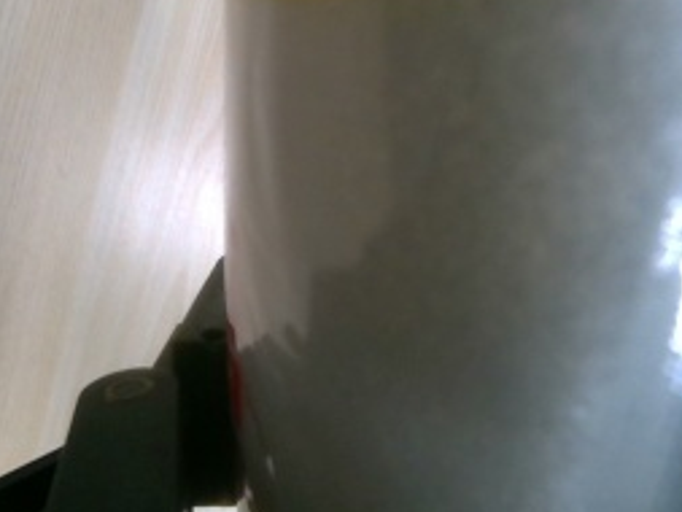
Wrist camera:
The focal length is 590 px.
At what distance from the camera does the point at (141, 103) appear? about 21 cm
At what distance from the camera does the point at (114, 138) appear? about 20 cm
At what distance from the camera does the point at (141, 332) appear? about 24 cm
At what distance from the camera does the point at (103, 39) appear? about 19 cm
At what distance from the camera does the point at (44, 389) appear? about 19 cm
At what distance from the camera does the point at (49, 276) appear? about 19 cm
